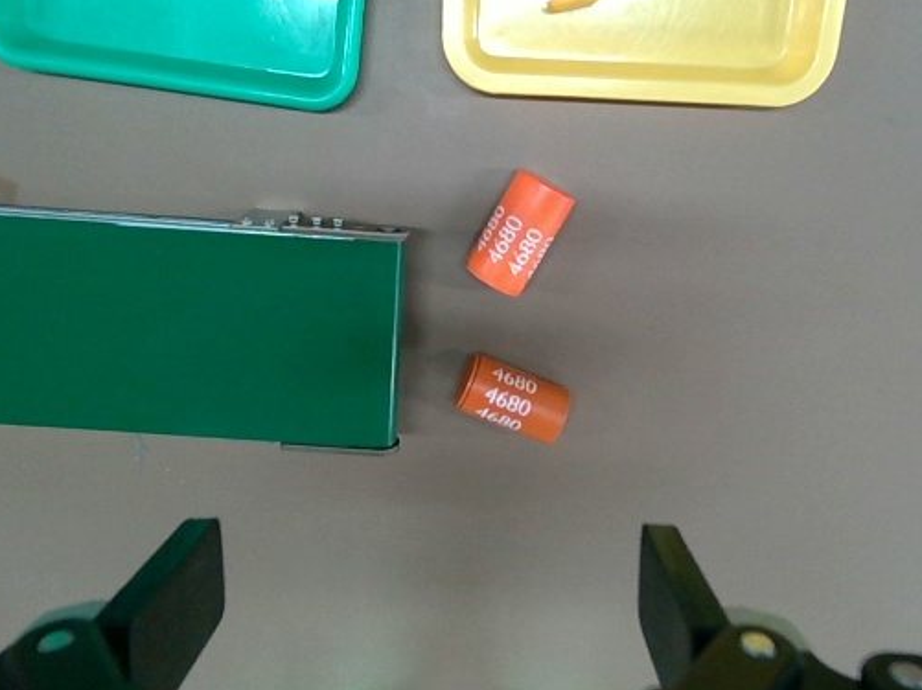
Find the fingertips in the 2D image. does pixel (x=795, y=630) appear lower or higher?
Lower
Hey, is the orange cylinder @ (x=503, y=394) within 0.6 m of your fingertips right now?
Yes
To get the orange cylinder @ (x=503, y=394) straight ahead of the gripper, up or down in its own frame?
Down
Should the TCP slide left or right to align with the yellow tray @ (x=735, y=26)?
Right
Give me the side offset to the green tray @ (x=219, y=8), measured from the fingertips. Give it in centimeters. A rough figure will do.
Left 17 cm
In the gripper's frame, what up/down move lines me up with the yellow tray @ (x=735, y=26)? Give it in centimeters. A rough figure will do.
Up 20 cm
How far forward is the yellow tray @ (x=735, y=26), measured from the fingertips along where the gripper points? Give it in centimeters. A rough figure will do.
35 cm
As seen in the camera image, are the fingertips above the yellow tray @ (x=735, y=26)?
No
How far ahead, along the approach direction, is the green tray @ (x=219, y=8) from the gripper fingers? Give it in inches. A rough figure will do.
14 in
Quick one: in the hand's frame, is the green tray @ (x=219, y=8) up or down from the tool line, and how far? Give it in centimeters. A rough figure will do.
Up 21 cm
